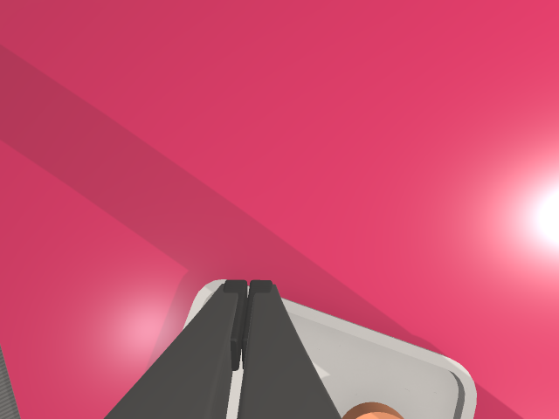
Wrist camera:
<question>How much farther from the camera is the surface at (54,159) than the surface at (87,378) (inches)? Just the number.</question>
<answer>1.5</answer>
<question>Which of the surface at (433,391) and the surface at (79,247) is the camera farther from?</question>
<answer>surface at (79,247)</answer>
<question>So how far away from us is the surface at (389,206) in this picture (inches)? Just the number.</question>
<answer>10.1</answer>
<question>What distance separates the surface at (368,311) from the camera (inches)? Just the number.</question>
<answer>9.5</answer>
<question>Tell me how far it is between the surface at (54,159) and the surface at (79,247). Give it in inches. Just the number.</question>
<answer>3.0</answer>
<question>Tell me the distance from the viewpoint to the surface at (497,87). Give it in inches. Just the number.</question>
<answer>10.7</answer>
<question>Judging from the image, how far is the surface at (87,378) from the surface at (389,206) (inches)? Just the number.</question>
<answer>9.6</answer>
